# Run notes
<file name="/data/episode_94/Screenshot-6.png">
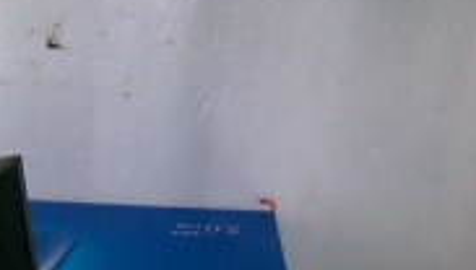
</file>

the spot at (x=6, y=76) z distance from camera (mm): 286
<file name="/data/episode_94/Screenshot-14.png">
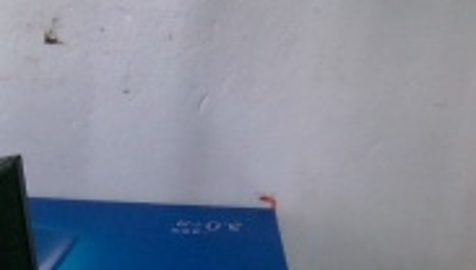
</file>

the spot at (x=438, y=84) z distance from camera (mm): 291
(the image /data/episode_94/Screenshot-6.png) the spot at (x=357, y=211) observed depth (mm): 307
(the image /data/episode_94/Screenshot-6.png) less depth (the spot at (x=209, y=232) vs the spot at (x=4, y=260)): spot at (x=4, y=260)
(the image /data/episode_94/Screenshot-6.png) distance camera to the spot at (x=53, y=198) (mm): 301
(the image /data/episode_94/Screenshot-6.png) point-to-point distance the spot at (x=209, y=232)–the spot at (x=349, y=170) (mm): 85
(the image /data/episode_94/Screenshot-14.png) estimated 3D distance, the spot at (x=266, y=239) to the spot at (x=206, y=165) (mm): 58
